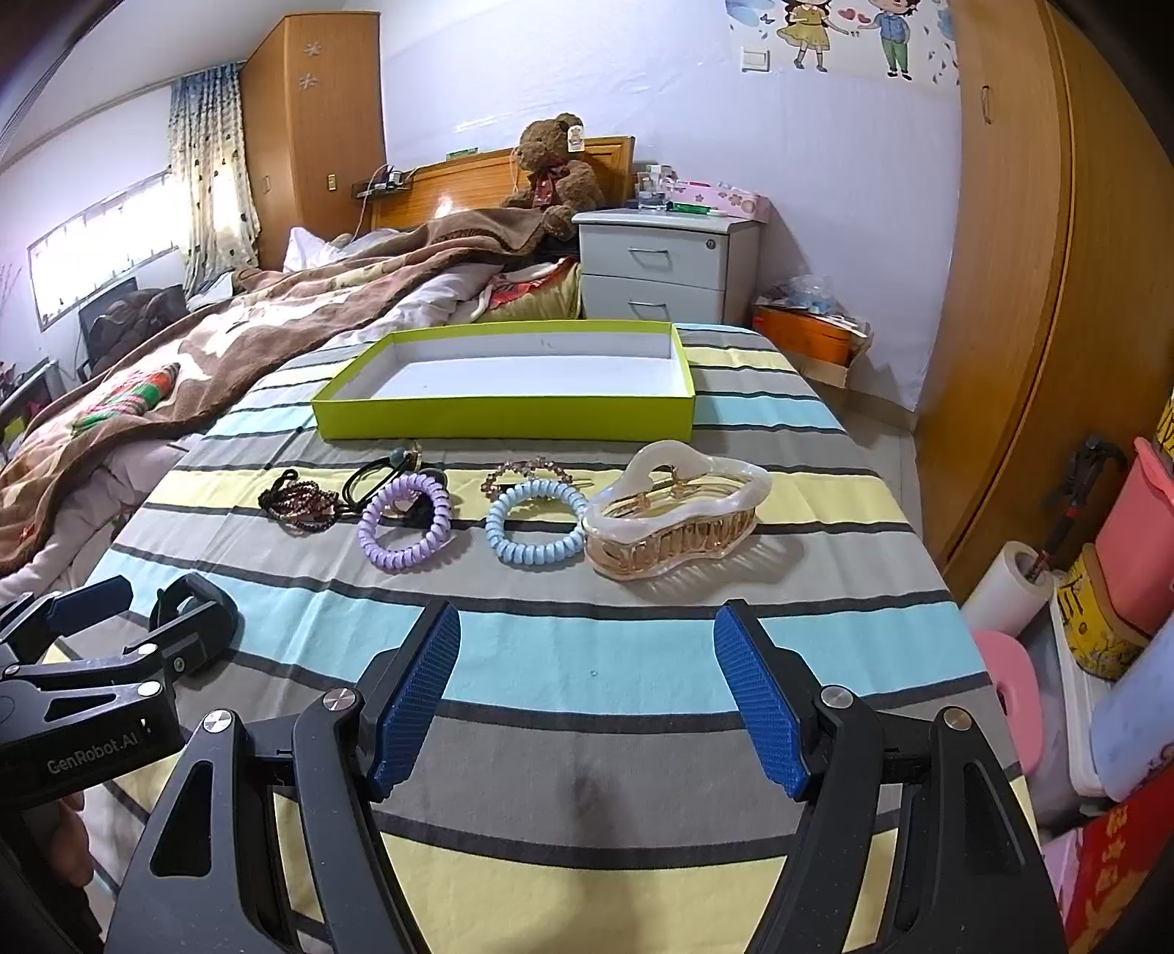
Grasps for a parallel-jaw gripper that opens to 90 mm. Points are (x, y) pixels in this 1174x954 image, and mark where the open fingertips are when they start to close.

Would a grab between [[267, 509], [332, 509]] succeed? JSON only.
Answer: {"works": false, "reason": "finger_hits_object"}

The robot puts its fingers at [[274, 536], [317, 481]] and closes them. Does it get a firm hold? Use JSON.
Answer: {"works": true}

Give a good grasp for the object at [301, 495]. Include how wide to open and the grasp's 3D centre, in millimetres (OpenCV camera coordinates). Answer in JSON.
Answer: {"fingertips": [[278, 534], [326, 483]], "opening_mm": 50, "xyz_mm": [-174, 9, 240]}

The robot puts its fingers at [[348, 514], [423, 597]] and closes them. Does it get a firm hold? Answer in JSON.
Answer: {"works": false, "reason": "slips"}

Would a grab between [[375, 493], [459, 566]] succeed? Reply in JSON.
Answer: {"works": true}

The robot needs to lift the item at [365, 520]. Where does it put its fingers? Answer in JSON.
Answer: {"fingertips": [[352, 525], [469, 510]]}

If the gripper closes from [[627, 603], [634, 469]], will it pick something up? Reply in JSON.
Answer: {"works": true}

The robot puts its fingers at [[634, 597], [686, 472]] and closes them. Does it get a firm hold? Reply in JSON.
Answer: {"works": true}

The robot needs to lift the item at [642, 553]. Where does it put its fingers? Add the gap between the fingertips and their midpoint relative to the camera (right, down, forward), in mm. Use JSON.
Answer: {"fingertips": [[623, 586], [666, 475]], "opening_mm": 79, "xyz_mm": [30, 14, 210]}

